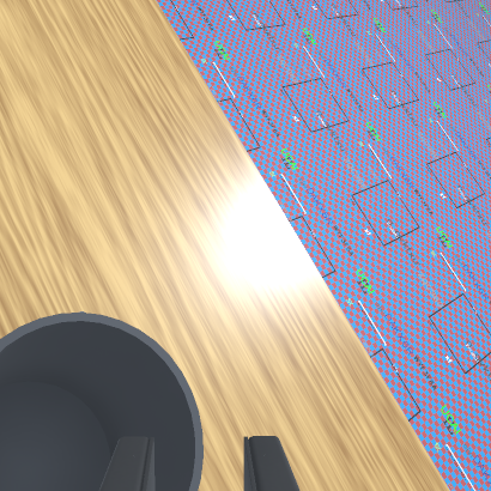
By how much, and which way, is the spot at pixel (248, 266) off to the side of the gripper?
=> right: 0.031 m
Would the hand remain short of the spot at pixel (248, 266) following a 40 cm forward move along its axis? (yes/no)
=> no
